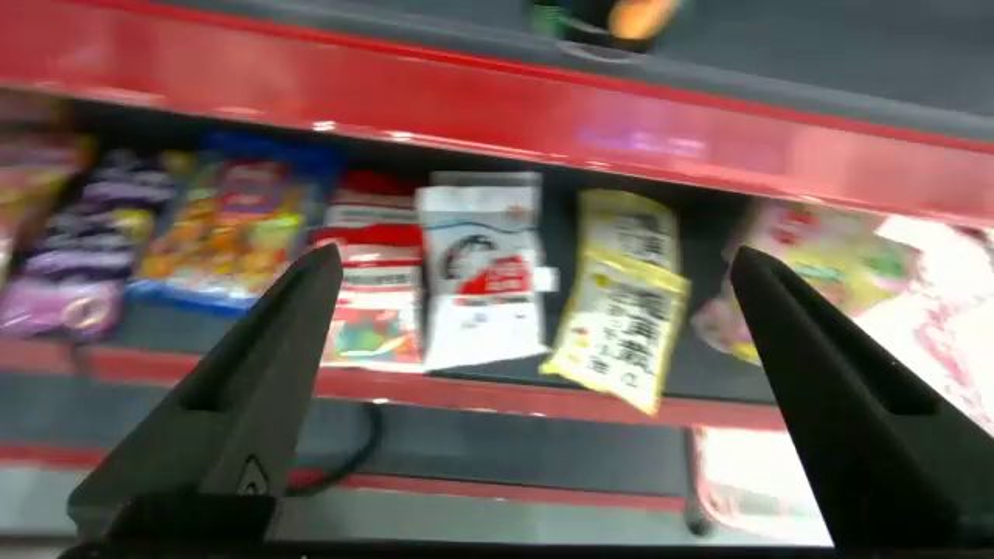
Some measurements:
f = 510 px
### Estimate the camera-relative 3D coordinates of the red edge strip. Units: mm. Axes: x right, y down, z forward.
-719, 290, 834

